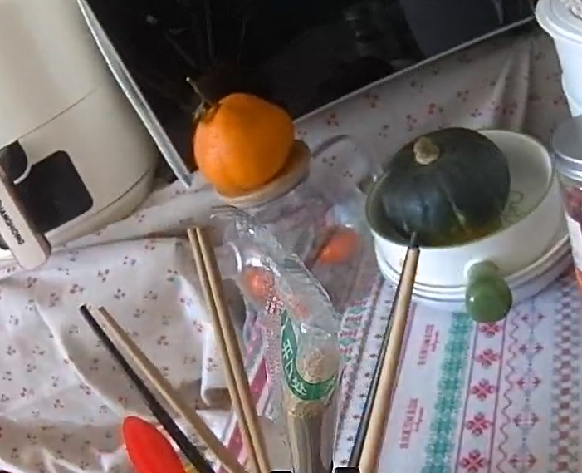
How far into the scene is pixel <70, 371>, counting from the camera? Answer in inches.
Maybe 25.2 in.
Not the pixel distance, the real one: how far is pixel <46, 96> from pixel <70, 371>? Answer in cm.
About 30.0 cm.
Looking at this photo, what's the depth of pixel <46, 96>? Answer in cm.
Its depth is about 58.3 cm.
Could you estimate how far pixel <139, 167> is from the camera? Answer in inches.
Approximately 26.4 in.
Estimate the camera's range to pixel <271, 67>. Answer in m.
I'd estimate 0.545 m.
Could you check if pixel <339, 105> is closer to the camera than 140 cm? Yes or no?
yes
